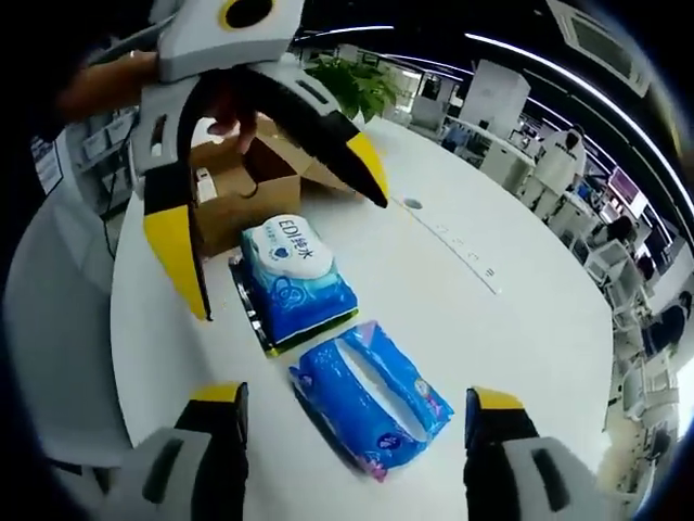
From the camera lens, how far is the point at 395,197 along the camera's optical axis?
466 mm

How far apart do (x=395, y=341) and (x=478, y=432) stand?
0.630ft

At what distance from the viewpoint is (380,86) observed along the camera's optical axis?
0.50 m

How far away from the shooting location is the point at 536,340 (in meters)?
0.30

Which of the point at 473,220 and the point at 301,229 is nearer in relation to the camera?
the point at 301,229

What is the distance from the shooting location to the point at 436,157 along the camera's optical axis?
0.74 metres

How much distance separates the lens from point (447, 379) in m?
0.24

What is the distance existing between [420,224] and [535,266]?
1.053ft

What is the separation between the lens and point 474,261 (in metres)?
0.38

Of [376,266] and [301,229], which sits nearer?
[301,229]

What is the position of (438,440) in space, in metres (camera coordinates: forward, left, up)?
(0.192, -0.087, -0.171)

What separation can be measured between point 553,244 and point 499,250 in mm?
379

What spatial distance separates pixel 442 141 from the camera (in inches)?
123.57

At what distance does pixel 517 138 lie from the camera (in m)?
3.26

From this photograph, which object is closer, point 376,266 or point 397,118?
point 376,266

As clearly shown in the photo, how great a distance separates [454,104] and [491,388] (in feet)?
19.70

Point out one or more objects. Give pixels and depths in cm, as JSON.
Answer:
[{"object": "white tabletop", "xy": [489, 326], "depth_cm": 29.9}]

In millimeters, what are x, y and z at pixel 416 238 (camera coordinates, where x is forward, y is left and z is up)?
(388, -104, 76)
